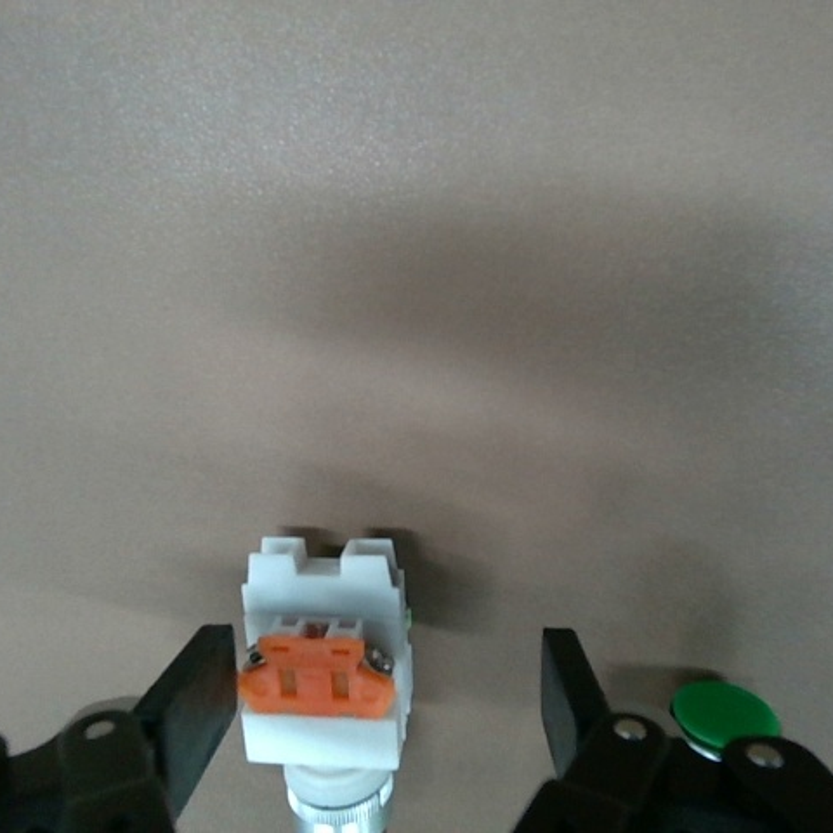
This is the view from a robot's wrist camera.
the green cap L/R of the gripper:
Right.
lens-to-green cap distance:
7in.
